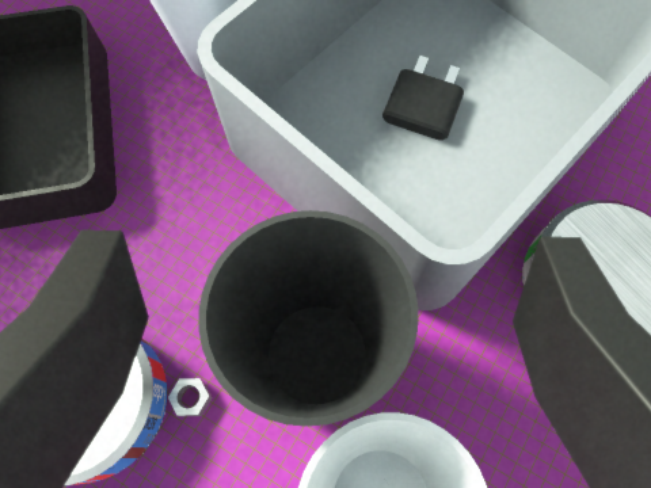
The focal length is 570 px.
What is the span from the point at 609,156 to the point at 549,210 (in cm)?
5.9

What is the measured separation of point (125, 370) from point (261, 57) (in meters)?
0.28

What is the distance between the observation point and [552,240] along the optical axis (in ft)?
0.34

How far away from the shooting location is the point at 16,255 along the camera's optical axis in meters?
0.36

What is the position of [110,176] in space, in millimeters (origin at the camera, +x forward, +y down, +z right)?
(363, -42, -134)

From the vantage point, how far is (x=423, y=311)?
0.34m

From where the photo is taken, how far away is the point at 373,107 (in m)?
0.39

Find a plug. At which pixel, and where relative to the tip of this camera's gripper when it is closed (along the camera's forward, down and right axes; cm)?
(425, 102), offset (25.9, -9.9, 6.3)

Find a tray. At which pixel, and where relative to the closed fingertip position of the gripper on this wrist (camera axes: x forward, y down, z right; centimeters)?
(30, 118), offset (27.4, -9.0, -19.6)

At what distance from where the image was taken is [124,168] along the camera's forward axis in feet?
1.23

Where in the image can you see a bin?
[492, 133]

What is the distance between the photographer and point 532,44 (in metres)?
0.40

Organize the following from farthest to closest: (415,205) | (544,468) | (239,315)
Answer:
(415,205) > (544,468) > (239,315)

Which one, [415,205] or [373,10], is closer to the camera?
[415,205]

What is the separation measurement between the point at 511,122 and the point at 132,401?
0.943 feet

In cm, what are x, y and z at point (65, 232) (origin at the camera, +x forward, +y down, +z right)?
(36.1, -0.7, -16.1)

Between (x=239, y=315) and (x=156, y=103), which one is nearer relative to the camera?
(x=239, y=315)

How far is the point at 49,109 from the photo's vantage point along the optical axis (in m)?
0.39

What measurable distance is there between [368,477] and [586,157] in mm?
245

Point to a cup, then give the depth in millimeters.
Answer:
(308,317), 336 millimeters

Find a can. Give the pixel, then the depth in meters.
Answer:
(628, 259), 0.312 meters

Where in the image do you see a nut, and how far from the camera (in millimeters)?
[179, 392], 319 millimeters

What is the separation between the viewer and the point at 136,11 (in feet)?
1.38
